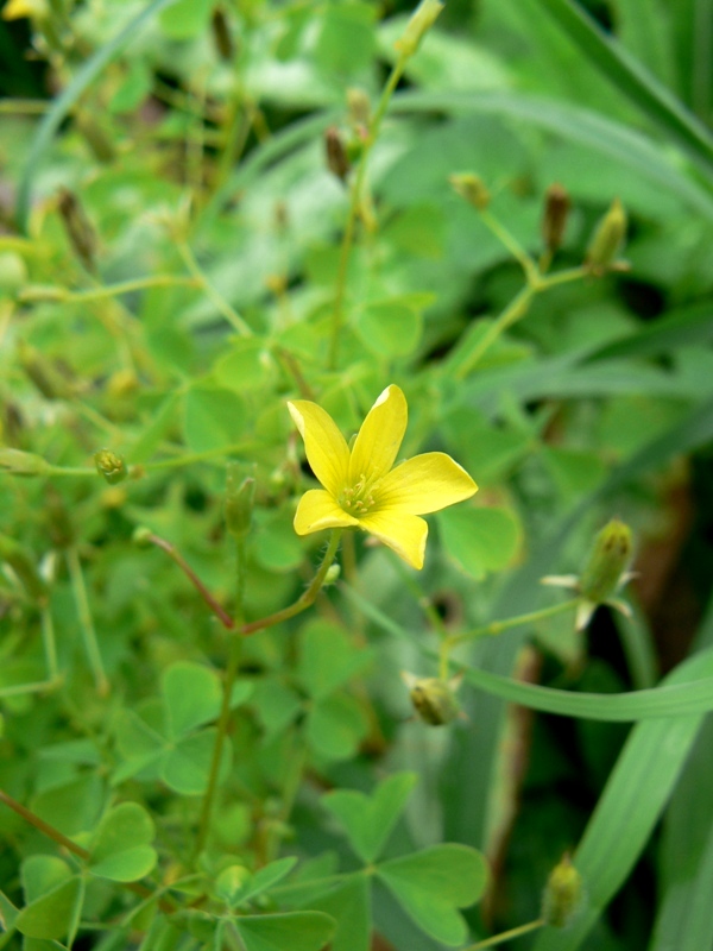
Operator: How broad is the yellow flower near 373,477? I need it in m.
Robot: About 0.015 m, judging by the image.
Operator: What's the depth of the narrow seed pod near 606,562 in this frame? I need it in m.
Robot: Roughly 0.119 m from the viewpoint.
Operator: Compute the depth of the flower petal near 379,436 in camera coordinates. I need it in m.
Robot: It's about 0.106 m away.
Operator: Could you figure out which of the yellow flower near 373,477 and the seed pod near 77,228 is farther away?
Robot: It would be the seed pod.
